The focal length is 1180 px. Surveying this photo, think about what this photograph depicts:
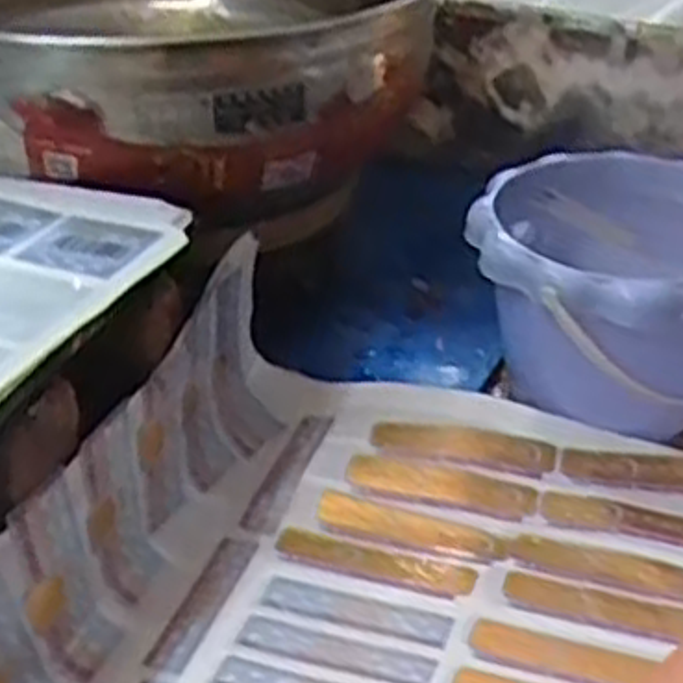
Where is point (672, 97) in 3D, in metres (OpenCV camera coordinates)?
(0.220, -0.162, 0.777)

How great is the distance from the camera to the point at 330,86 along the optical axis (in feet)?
1.82

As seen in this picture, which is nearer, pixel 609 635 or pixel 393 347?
pixel 609 635

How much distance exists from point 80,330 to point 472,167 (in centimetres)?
46.2

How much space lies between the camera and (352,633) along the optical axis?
0.50 m

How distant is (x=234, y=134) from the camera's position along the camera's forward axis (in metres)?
0.55

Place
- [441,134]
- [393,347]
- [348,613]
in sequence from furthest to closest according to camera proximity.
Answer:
[441,134]
[393,347]
[348,613]

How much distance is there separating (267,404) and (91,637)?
16.3 centimetres

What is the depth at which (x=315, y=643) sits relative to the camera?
493mm

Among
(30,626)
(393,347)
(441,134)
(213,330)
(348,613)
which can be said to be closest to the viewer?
(30,626)

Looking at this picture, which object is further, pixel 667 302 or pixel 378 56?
pixel 378 56

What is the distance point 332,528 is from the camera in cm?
54.7

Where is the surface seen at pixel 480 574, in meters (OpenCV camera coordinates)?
(0.062, 0.105, 0.522)

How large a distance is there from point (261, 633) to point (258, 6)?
1.446ft

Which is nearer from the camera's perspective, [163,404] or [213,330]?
[163,404]

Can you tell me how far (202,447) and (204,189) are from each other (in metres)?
0.12

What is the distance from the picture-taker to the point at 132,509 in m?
0.52

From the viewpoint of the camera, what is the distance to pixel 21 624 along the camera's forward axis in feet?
1.48

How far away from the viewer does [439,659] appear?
0.48 m

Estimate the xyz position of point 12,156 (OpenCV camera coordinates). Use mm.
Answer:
(-148, -83, 555)

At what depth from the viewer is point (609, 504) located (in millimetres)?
560

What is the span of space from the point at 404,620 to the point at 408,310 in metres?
0.25
